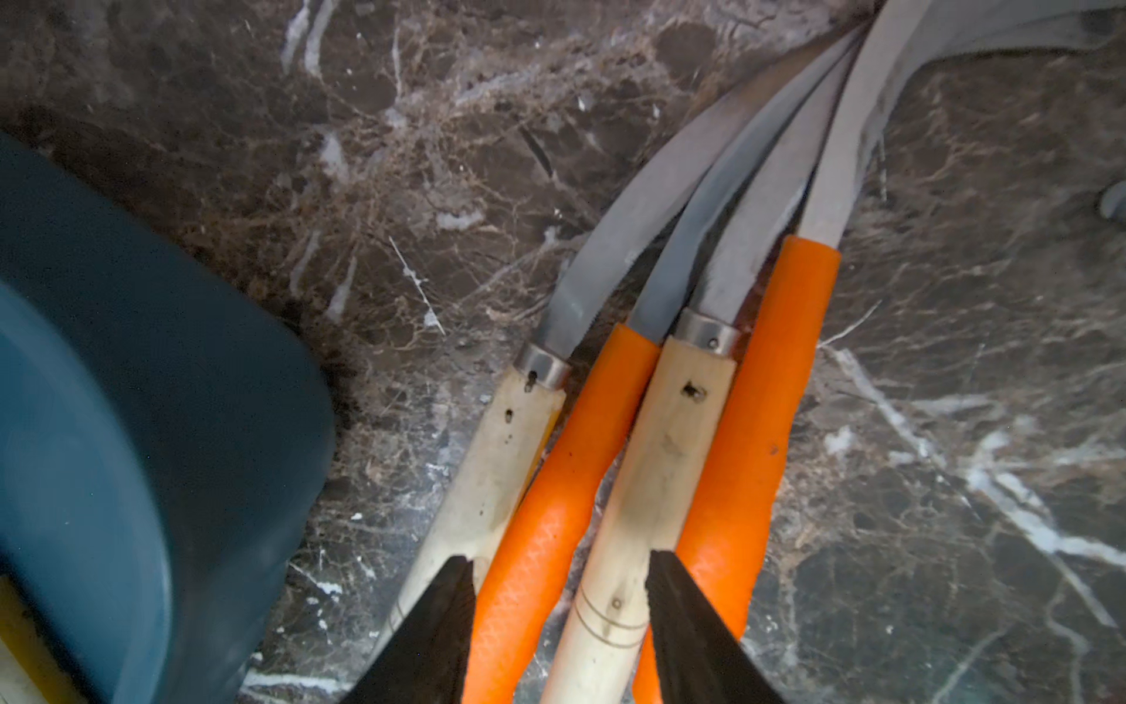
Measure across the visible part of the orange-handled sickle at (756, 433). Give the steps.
True size ~ 2.0 cm
Endpoints: (719, 423), (787, 442)
Size in pixels = sqrt((787 - 719)**2 + (442 - 423)**2) = 71 px
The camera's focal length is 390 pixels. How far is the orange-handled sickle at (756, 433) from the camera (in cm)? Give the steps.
Distance from the camera = focal length * true size / size in pixels = 390 * 2.0 / 71 = 11.0 cm
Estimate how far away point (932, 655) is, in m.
0.129
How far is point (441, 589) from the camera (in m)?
0.079
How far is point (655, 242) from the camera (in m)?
0.120
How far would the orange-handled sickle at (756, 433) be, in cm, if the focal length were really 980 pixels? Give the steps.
Distance from the camera = focal length * true size / size in pixels = 980 * 2.0 / 71 = 27.6 cm
